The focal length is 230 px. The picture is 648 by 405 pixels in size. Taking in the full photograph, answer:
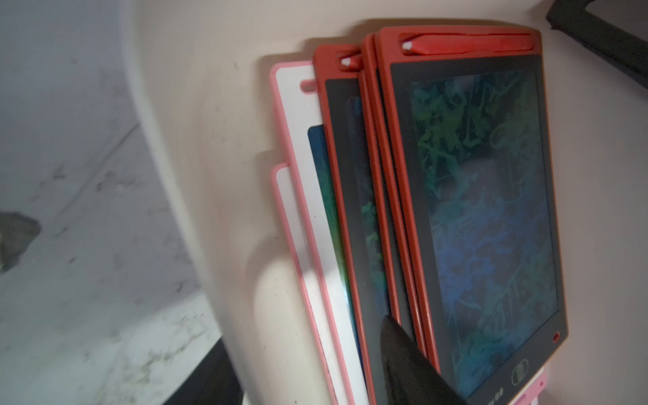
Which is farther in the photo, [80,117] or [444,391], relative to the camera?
[80,117]

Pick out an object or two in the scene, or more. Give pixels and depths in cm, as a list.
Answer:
- dark screen (487,217): 13.5 cm

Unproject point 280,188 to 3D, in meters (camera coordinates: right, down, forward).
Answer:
(-0.019, -0.005, 0.112)

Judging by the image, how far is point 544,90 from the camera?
0.15 meters

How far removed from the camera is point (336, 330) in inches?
4.68

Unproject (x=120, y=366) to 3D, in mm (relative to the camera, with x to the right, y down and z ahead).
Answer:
(-91, 71, 103)

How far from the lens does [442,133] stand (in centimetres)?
12.0

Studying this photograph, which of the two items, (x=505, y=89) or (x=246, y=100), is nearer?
(x=246, y=100)

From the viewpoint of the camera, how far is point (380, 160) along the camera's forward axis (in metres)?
0.12

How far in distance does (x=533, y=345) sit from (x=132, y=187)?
0.26m

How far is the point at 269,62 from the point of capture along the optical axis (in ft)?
0.37

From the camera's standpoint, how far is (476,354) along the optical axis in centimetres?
13.4

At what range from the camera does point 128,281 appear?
10.3cm

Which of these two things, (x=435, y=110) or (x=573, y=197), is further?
(x=573, y=197)

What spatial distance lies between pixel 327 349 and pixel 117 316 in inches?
3.95

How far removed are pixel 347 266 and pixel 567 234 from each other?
0.17 m

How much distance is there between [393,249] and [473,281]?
0.183 feet

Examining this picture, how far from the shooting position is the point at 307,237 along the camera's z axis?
0.12 m
